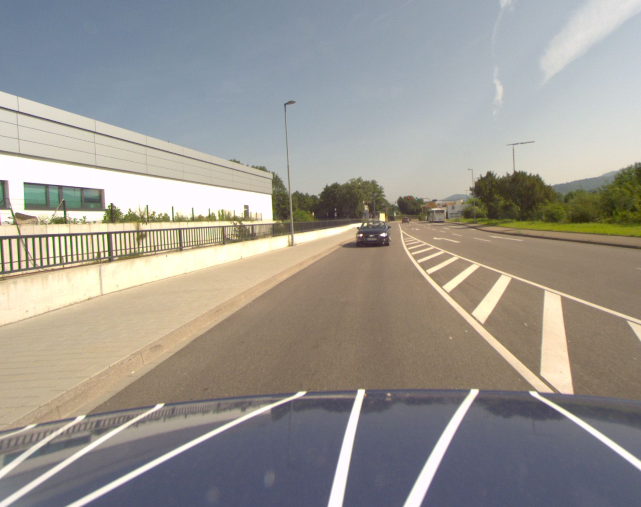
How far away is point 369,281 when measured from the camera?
8943 millimetres

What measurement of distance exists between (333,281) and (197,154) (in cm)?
2809

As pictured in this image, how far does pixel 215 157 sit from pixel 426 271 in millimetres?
30749

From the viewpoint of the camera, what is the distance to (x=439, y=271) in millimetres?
9859

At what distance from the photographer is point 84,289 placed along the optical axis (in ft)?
24.6

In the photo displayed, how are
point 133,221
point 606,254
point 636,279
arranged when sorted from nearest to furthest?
point 636,279
point 606,254
point 133,221

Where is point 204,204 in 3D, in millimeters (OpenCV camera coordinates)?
(-11087, -4930, 34203)

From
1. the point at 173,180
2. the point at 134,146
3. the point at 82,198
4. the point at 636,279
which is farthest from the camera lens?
the point at 173,180

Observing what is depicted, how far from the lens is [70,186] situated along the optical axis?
71.7 feet

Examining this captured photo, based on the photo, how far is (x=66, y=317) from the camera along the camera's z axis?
689 cm

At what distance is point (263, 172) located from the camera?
4561 cm

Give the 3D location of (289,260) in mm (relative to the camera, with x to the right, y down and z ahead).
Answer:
(-1101, 240, 13375)

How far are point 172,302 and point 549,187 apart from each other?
1531 inches

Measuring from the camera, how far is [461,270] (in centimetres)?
981

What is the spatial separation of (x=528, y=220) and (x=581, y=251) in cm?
2227

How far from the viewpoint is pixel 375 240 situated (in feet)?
59.1

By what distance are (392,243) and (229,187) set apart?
23.9 meters

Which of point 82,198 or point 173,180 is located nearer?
point 82,198

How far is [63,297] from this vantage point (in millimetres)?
7005

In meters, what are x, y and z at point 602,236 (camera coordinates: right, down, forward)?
(14.77, -0.81, 15.79)

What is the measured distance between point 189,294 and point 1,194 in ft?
57.3

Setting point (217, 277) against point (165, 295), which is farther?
point (217, 277)

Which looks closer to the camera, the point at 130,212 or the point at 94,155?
the point at 130,212
